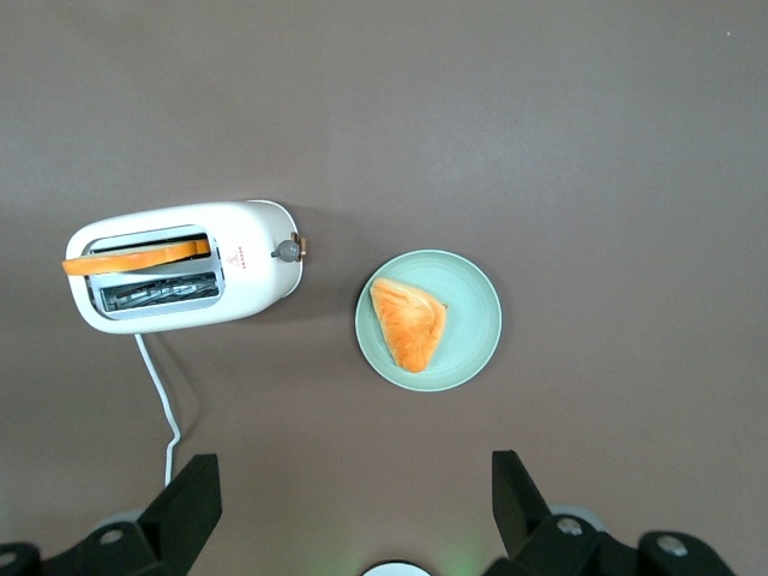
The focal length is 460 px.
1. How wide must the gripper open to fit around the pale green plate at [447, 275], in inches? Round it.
8 in
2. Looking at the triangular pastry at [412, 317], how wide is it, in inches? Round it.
4 in
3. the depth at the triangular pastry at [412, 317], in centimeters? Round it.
61 cm
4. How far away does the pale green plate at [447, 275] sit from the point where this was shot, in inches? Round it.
25 in
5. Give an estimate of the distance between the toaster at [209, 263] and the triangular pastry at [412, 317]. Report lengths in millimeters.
258 mm
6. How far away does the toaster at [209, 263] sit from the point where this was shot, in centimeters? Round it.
49 cm
